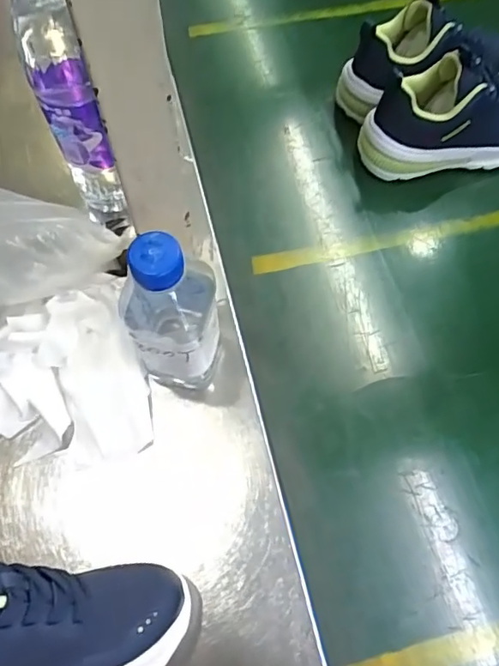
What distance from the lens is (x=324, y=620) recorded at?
15.52 inches

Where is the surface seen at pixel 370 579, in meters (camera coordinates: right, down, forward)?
(0.093, 0.189, 0.405)

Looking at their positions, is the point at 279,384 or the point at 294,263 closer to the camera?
the point at 279,384

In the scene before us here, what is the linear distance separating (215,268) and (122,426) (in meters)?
0.163

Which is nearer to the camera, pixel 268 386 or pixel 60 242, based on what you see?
pixel 60 242

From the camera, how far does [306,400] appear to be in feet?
1.507

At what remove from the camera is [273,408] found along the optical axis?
45.7 cm

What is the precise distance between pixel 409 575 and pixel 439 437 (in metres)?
0.112

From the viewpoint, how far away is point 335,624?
1.292 feet

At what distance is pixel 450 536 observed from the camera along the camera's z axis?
415 millimetres

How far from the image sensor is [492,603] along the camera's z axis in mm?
398

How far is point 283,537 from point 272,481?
4.1cm

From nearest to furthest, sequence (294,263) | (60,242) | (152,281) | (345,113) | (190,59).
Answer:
(152,281), (60,242), (294,263), (345,113), (190,59)

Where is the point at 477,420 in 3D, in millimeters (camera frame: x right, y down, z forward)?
(195, 74, 452)

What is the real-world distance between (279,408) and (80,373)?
0.550ft

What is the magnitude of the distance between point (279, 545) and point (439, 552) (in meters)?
0.127

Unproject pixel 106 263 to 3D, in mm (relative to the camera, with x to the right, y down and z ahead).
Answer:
(-121, -59, 449)

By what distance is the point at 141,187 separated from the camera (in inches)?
13.46

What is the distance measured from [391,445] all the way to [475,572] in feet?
0.366

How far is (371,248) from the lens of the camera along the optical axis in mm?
524

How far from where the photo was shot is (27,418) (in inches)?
16.41

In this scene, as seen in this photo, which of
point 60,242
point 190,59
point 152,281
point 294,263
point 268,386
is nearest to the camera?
point 152,281

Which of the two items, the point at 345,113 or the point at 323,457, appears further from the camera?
the point at 345,113
